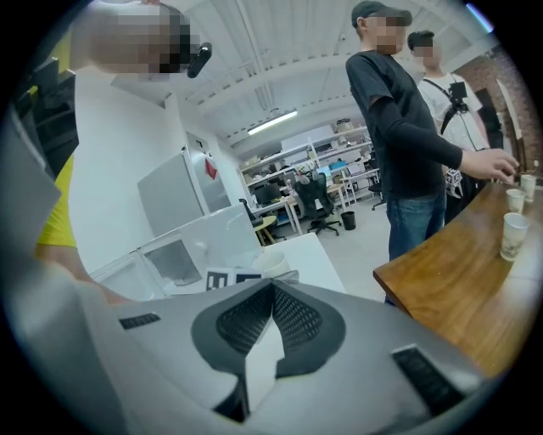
### Find the real distance, not the image one, between the surface at (x=205, y=127) and the surface at (x=361, y=280).
Close to 3.11 metres.

### So how far away from us is the surface at (x=384, y=240) in this picture?
Approximately 1.42 metres.

### How far away does the surface at (x=361, y=280) sit from the point where this was shot?
About 1.09 metres.

### How far into the scene is the surface at (x=309, y=168), counting from the camera?
I'd say 1.75 metres.

### depth from camera for the surface at (x=232, y=256)
0.36 metres from the camera.

